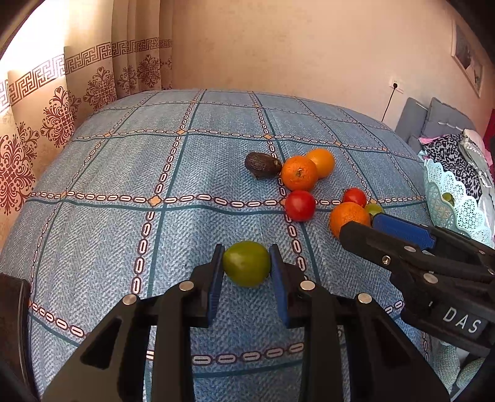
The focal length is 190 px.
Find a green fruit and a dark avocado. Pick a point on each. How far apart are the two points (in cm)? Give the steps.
Green fruit: pixel (246, 263), depth ≈ 10.3 cm
Dark avocado: pixel (262, 165), depth ≈ 18.4 cm
Difference in the image plane ≈ 7.2 cm
Depth difference = 18.4 - 10.3 = 8.1 cm
Straight-line distance = √(difference in the image plane² + depth difference²) = √(7.2² + 8.1²) = 10.8 cm
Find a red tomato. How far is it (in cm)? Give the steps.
Pixel: (299, 205)
Edge pixels: (296, 221), (303, 190)
Apparent span = √((303 - 296)² + (221 - 190)²) = 32 px
True span ≈ 2.8 cm
Distance = focal length × true span / apparent span = 190 × 2.8 / 32 = 16.6 cm
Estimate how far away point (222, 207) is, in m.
0.168
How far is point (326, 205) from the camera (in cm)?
19.0
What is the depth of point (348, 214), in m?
0.148
